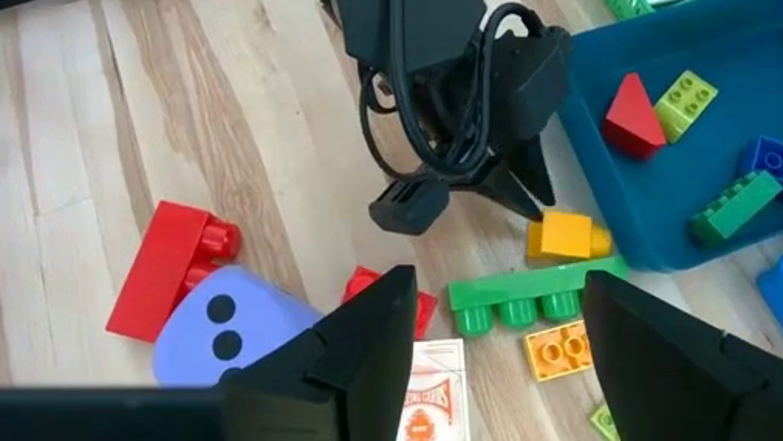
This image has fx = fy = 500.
If the photo were flipped upside down, which of the green brick at <748, 197> or the orange brick at <557, 347> would end up nearer the top edge? the orange brick
Would pulling the green brick at <748, 197> toward the orange brick at <557, 347> mean dragging it to the right in the image? no
In the camera's image, would moving the green brick at <748, 197> straight to the left head it toward the orange brick at <557, 347>? yes
